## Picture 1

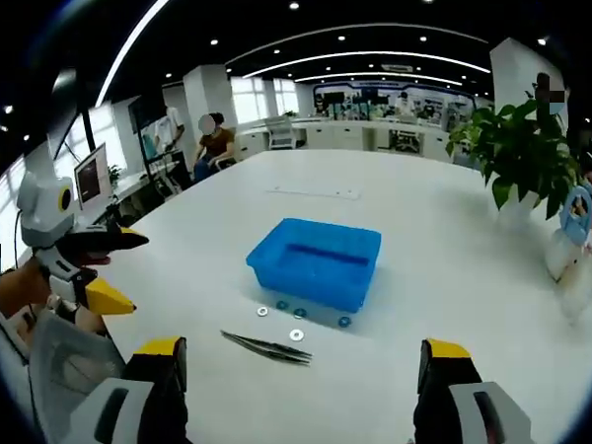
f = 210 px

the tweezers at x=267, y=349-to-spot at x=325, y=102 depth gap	152.1 in
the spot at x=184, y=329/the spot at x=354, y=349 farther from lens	the spot at x=184, y=329
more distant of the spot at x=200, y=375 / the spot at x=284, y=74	the spot at x=284, y=74
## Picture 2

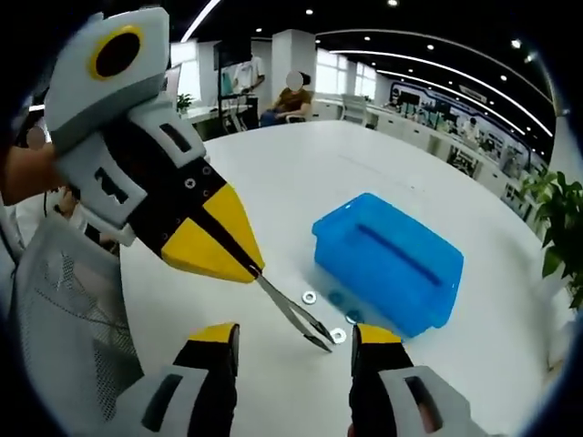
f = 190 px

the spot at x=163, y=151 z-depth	2.9 in
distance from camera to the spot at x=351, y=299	7.6 in
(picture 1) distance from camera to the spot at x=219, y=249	15.7 in
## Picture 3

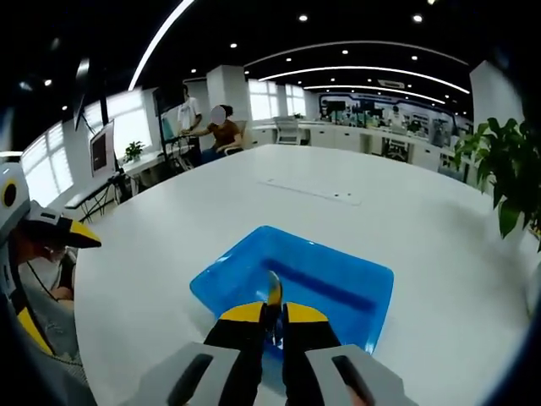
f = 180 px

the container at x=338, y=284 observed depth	7.1 in
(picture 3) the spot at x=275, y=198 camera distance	16.1 in
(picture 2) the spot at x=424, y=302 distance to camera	7.1 in
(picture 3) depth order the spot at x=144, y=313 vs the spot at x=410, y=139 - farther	the spot at x=410, y=139
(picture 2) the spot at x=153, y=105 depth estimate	2.8 in
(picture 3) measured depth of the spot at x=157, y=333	5.5 in
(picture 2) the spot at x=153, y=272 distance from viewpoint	7.9 in
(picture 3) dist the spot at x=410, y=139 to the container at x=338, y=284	95.4 in
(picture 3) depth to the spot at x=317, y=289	7.4 in
